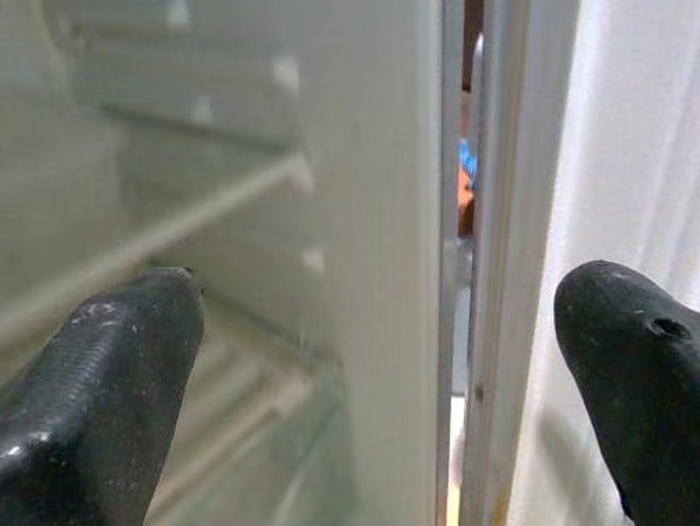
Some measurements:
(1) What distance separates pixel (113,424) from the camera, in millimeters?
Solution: Its depth is about 67 mm.
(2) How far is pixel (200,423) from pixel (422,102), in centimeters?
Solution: It's about 26.6 cm.
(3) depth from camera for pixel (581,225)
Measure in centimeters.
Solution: Looks like 27.4 cm.
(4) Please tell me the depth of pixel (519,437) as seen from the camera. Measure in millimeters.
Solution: 389 mm, roughly.
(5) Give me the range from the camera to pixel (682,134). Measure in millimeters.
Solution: Looks like 231 mm.
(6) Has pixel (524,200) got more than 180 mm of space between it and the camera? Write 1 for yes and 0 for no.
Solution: 1
